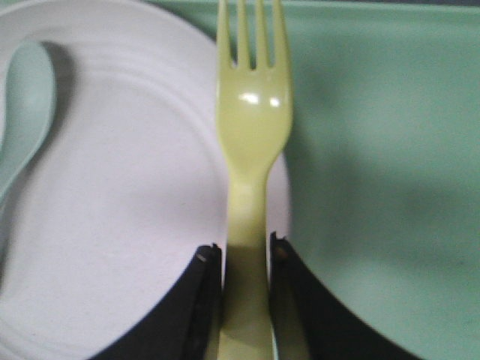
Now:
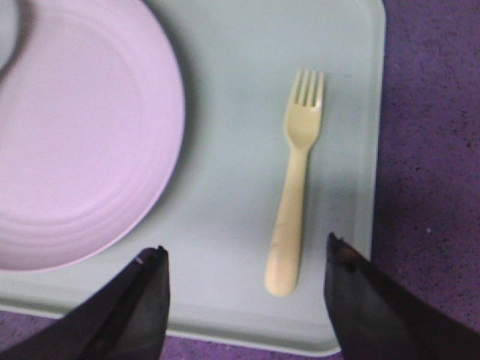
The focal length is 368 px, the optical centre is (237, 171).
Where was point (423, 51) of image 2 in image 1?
out of view
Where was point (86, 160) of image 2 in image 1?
[130, 270]
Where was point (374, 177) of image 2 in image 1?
out of view
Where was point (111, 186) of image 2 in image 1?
hidden
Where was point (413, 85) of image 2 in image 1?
out of view
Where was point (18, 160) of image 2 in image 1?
[42, 277]
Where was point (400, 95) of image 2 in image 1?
out of view
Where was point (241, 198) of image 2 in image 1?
hidden
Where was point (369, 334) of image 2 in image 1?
on the gripper
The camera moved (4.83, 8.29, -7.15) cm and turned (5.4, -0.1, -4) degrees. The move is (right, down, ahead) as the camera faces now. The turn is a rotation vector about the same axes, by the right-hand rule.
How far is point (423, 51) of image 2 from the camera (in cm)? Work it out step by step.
Same point in image 1: out of view, so can't triangulate
Depth by eye ≈ 28.1 cm
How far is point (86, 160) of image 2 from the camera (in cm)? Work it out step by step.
Same point in image 1: (130, 270)
Lens distortion: small
Corrected for the turn = (130, 270) rotated by (-5.4, 0.1, 4) degrees = (119, 300)
Shift in y = 300 − 160 = 140 px
Pixels from centre = 300 − 171 = 129 px
Depth = (focal length × move down − pixels from centre × move ahead) ÷ shift = (368 × 8.29 − 129 × (-7.15)) ÷ 140 = (3050.72 − (-922.35)) ÷ 140 = 3973.07 ÷ 140 = 28.4 cm
